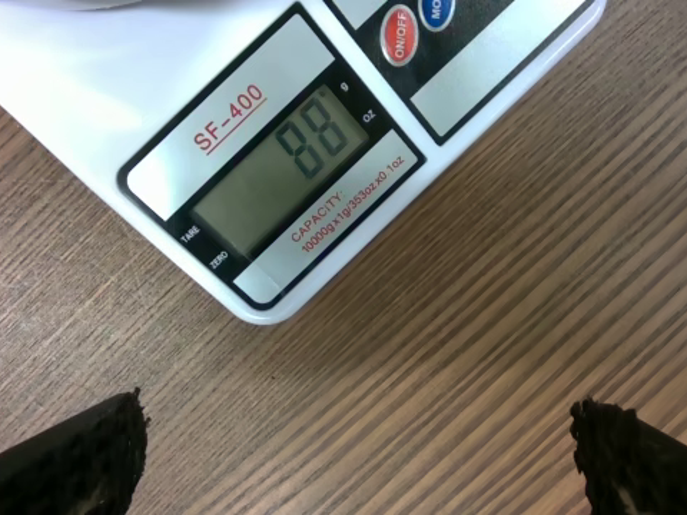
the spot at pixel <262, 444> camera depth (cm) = 17
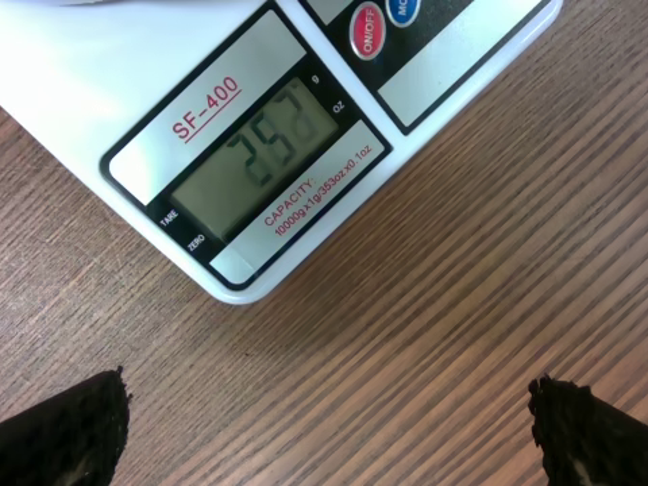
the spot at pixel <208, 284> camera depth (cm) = 14
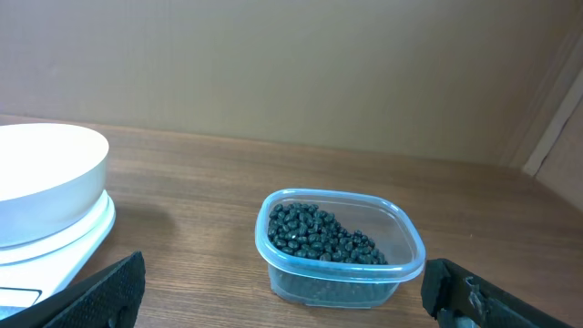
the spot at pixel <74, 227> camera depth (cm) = 29
